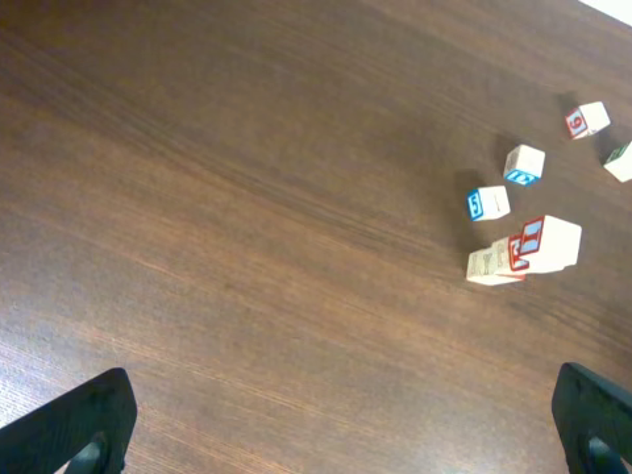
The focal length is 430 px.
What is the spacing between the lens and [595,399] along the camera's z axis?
0.249ft

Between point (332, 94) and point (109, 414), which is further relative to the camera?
point (332, 94)

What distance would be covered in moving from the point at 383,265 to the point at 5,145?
0.39m

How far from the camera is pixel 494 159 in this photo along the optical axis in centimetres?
47.6

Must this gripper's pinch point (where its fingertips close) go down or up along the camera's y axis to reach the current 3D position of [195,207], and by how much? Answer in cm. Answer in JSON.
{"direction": "up", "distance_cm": 6.3}

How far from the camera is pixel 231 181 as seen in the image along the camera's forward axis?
444mm

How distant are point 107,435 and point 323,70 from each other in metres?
0.46

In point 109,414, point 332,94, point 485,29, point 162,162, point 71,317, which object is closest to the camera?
point 109,414

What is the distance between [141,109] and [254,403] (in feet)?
1.03

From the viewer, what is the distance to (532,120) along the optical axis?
49.1 cm

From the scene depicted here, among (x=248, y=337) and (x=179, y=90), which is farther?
(x=179, y=90)

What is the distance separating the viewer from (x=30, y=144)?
43.4 cm

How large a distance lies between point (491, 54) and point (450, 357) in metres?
0.36

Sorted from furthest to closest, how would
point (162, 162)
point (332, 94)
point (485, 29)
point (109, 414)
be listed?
1. point (485, 29)
2. point (332, 94)
3. point (162, 162)
4. point (109, 414)

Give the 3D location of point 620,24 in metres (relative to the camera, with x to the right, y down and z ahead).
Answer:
(0.405, -0.283, 0.534)

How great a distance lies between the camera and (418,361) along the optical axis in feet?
1.39

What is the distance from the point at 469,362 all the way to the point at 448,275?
9.1cm

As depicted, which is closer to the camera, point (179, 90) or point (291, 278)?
point (291, 278)

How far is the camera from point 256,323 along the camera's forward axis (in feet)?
1.37

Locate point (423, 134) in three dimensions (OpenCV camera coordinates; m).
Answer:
(0.122, -0.115, 0.474)

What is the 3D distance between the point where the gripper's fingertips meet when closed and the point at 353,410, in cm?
34.2

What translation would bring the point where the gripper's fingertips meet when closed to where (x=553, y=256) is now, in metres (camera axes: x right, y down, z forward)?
(0.168, -0.020, 0.204)

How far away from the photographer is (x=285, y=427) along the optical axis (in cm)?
40.1

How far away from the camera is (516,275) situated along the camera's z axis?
0.37 metres

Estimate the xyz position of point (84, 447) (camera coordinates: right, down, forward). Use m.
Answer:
(-0.043, 0.039, 0.083)

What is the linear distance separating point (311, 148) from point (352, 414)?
273mm

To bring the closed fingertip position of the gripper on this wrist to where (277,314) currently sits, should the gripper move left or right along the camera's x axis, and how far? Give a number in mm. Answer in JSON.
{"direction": "left", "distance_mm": 43}
